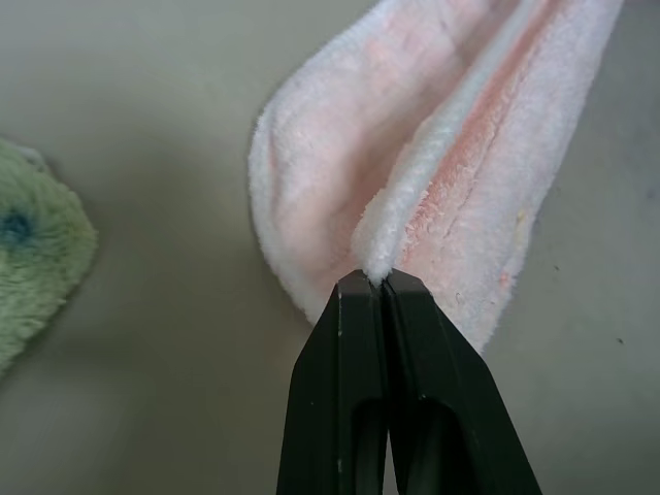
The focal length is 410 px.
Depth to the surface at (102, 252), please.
137 mm
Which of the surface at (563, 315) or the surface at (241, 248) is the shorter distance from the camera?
the surface at (241, 248)
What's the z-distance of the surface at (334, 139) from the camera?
171 mm
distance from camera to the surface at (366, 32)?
196 mm
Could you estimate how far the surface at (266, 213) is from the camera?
156 mm
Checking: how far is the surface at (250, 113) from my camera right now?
170 mm
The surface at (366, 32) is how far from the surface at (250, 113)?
75 mm
